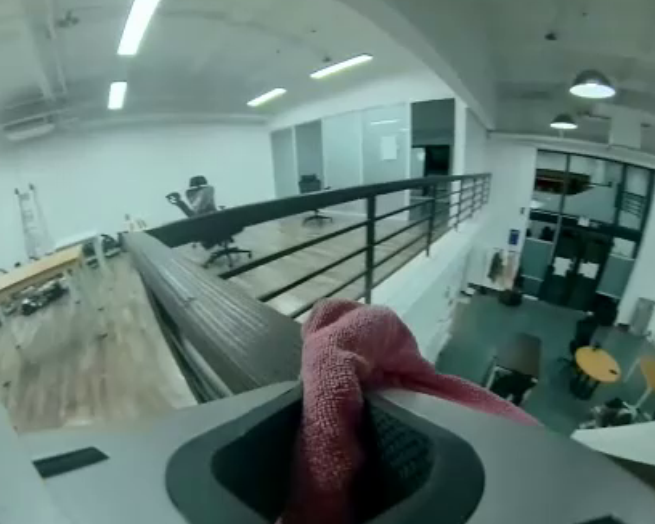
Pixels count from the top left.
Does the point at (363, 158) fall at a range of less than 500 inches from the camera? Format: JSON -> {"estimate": true}
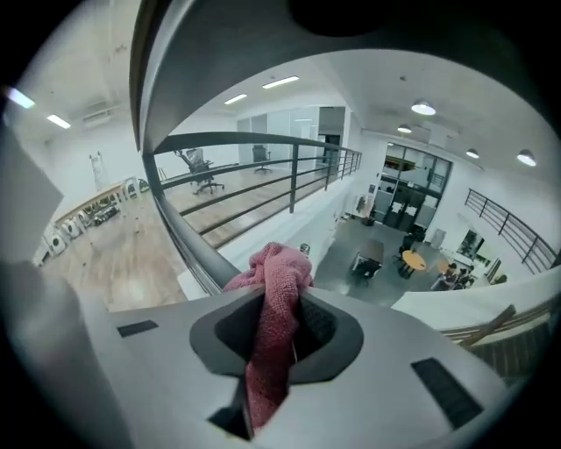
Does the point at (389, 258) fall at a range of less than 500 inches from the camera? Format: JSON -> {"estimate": true}
